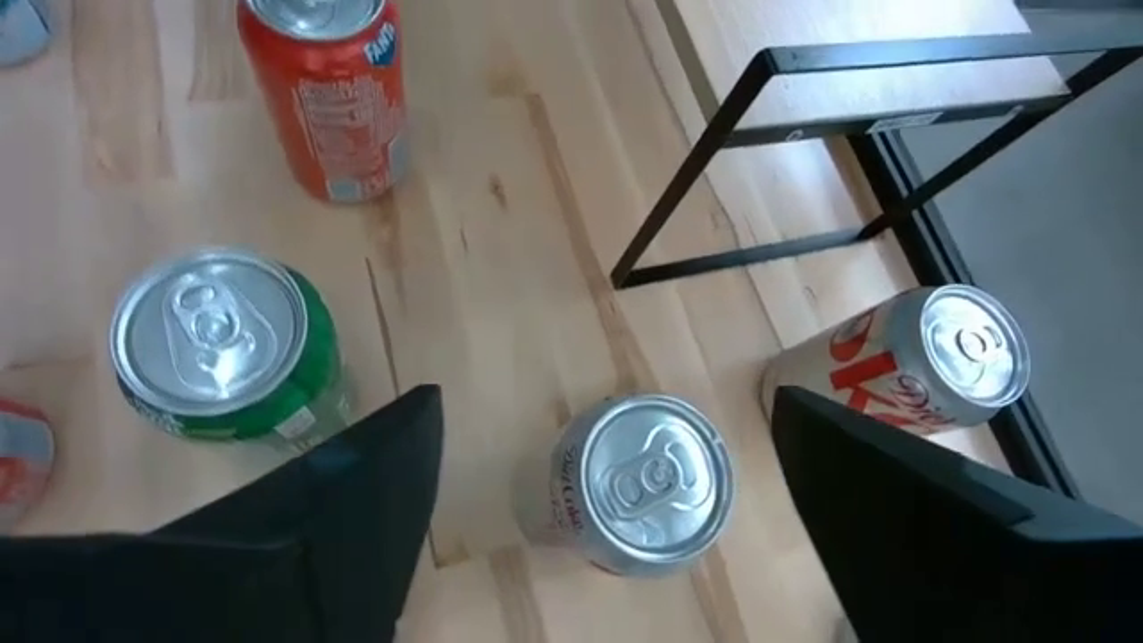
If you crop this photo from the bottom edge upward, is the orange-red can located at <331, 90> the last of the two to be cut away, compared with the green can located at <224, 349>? Yes.
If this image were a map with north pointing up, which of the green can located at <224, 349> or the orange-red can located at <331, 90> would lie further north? The orange-red can.
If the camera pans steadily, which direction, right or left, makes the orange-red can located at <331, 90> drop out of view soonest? Right.
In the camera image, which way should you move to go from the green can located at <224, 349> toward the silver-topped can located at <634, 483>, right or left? Right.
